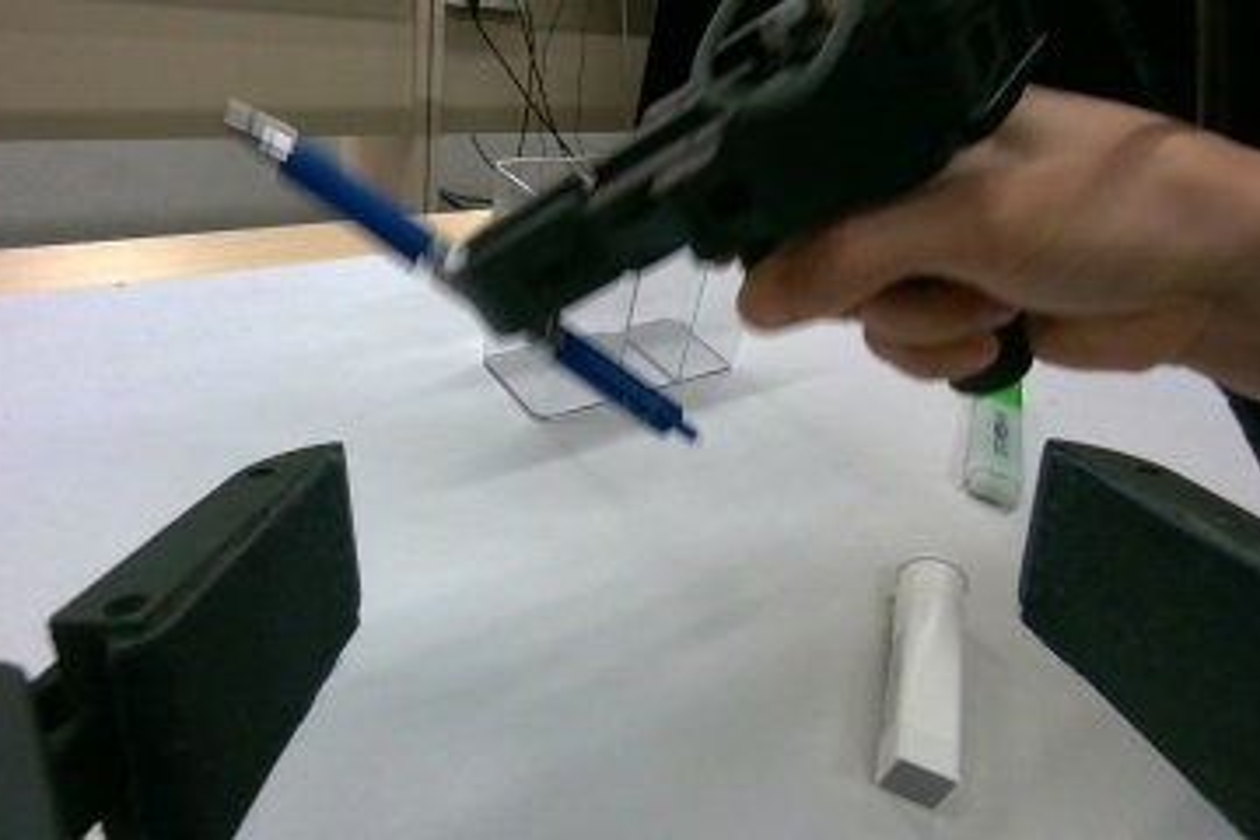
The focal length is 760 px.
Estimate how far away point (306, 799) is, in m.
0.199
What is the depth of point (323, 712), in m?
0.220
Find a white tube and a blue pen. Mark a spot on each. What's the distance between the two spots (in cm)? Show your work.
White tube: at (925, 656), depth ≈ 24.9 cm
Blue pen: at (302, 159), depth ≈ 18.8 cm
Difference across the image ≈ 22.8 cm
Depth difference = 24.9 − 18.8 = 6.1 cm
Distance = √(difference across the image² + depth difference²) = √(22.8² + 6.1²) = 23.6 cm
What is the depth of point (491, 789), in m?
0.211
